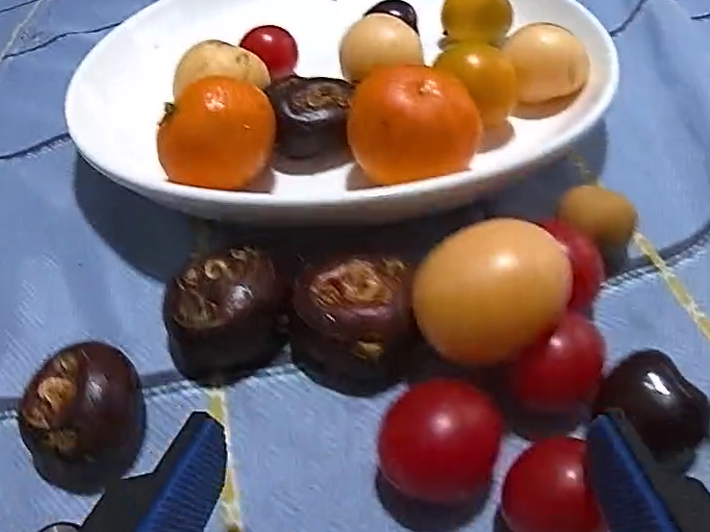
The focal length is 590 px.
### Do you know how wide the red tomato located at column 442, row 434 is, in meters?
roughly 0.028 m

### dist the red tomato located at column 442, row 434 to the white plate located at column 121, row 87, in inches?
9.2 in

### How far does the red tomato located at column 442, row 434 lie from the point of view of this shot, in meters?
0.131 m.

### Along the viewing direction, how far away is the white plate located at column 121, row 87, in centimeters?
Roughly 26.0 cm from the viewpoint.

